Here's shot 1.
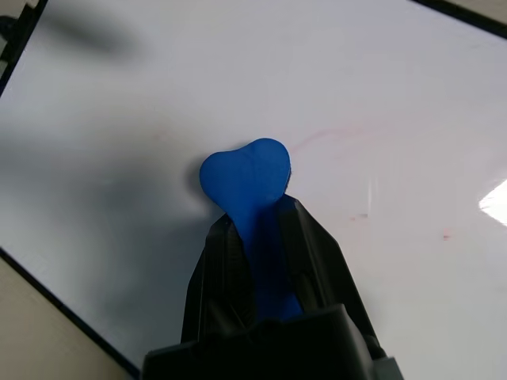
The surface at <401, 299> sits 15 cm from the camera.
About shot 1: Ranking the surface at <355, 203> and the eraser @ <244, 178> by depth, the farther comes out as the surface at <355, 203>.
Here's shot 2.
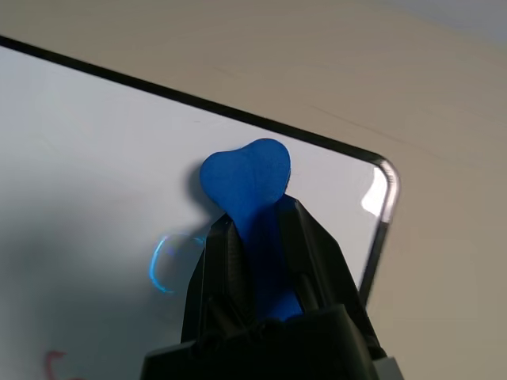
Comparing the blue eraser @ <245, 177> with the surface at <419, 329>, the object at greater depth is the surface at <419, 329>.
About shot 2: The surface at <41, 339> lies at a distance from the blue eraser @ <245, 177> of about 13 cm.
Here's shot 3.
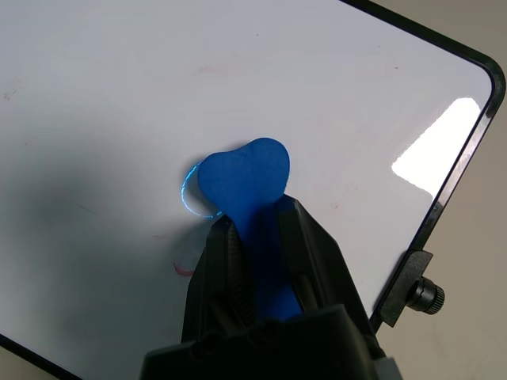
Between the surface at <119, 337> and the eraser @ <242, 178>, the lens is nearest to the eraser @ <242, 178>.
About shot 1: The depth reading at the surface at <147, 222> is 17 cm.
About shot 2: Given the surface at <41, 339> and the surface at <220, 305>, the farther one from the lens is the surface at <41, 339>.
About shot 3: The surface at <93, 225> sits 15 cm from the camera.
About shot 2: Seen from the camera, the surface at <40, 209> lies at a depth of 15 cm.
